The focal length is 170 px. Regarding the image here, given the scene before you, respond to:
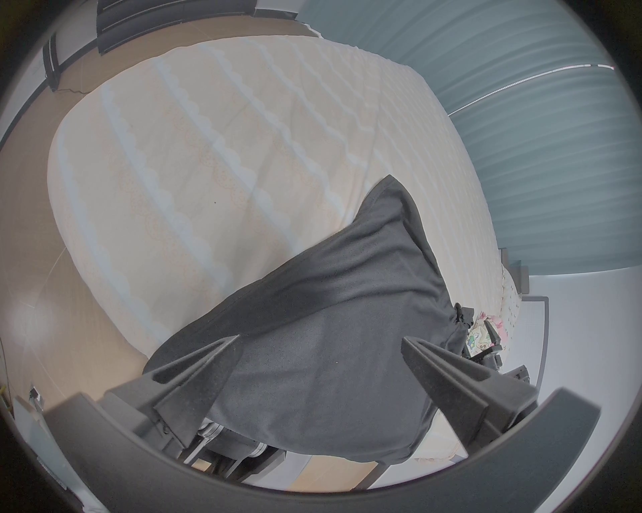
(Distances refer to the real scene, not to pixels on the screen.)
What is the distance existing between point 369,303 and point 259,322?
13.7cm

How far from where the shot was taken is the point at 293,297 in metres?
0.16

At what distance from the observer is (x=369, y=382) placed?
0.693 feet

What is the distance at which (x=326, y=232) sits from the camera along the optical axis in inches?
7.72

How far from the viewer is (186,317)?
12.1cm

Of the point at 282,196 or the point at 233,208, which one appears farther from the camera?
the point at 282,196

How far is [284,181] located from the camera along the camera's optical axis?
17.6cm

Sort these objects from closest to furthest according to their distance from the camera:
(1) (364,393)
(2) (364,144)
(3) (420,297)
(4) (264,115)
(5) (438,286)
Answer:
(4) (264,115)
(1) (364,393)
(2) (364,144)
(3) (420,297)
(5) (438,286)

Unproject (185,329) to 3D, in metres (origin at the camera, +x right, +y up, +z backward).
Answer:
(-0.115, -0.062, -0.119)

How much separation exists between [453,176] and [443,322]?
0.48m

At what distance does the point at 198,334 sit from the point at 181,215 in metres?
0.10

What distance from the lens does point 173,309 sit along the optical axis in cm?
11.7

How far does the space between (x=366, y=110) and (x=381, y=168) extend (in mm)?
133

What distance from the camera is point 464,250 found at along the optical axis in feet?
1.46

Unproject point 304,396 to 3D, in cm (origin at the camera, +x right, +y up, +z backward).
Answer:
(-1.8, -15.8, -16.2)

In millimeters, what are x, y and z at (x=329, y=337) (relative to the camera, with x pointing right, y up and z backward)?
(10, -91, -183)

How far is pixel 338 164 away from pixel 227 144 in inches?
5.39

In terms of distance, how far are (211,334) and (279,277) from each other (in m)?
0.08

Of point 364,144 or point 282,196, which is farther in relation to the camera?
point 364,144

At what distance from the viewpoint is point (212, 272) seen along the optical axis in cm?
13.6

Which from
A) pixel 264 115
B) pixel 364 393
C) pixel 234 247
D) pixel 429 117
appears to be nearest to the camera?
pixel 234 247

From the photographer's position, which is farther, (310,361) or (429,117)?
(429,117)

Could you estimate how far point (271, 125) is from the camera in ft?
0.56
